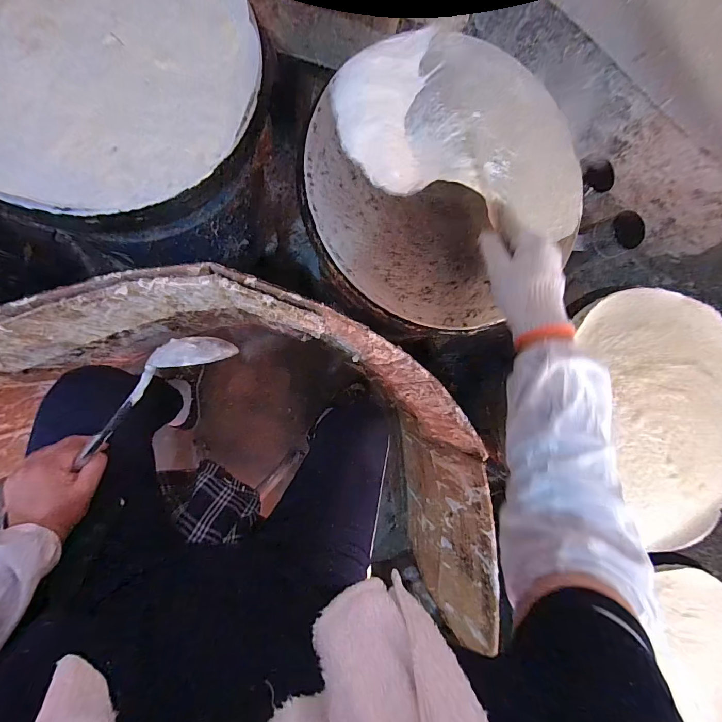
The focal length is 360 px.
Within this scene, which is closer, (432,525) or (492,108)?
(492,108)

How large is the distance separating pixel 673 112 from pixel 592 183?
9.52 inches

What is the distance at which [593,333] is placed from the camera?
0.52 metres

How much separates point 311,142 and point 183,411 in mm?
785

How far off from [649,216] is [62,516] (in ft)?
4.56

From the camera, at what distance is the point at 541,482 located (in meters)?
0.35

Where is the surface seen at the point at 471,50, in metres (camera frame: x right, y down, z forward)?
(0.147, -0.412, 0.475)

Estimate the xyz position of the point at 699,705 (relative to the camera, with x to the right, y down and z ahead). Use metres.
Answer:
(0.535, 0.544, 0.564)

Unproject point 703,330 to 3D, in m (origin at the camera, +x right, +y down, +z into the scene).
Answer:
(0.526, -0.046, 0.548)

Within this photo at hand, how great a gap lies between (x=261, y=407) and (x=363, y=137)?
836mm

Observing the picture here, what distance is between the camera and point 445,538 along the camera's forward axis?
2.450 ft

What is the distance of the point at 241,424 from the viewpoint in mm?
1080

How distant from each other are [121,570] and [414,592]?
2.973 feet

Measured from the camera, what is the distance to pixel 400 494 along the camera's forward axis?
3.688 ft

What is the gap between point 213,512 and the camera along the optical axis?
56.2 centimetres

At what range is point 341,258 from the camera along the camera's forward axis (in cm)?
44.8

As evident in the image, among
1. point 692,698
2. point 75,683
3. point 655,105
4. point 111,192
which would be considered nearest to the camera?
point 75,683

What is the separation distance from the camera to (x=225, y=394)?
1060 mm

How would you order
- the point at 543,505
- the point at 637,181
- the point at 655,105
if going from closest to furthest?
the point at 543,505
the point at 655,105
the point at 637,181

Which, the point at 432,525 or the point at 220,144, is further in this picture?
the point at 432,525

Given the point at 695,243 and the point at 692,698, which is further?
the point at 695,243

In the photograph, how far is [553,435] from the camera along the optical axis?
34.6cm

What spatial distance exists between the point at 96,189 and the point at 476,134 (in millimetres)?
468
